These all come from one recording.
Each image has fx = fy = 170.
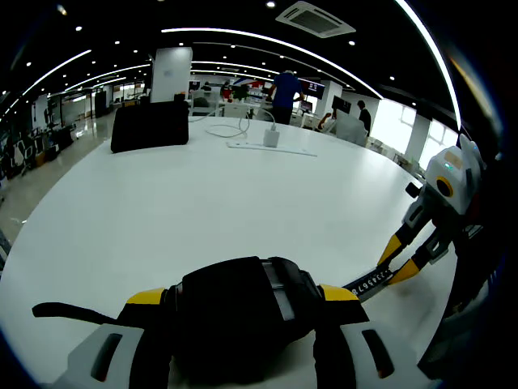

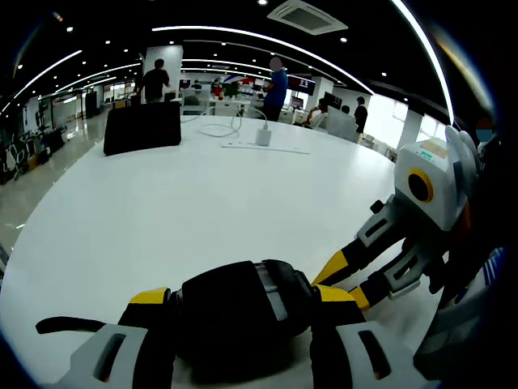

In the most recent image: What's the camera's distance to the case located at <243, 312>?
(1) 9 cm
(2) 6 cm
(2)
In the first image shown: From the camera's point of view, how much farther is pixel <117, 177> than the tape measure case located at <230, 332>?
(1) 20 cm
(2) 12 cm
(1)
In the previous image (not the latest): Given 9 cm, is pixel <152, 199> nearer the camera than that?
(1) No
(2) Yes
(1)
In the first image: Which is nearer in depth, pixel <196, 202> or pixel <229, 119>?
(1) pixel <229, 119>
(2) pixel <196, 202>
(2)
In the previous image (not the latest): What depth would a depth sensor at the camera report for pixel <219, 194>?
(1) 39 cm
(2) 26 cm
(2)
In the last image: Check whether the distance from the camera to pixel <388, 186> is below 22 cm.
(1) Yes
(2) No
(2)
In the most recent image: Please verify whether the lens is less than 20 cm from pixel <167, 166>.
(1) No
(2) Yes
(1)
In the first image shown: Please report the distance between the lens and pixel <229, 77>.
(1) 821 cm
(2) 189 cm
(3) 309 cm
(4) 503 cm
(4)
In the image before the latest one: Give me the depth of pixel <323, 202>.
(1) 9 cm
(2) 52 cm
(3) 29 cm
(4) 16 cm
(3)
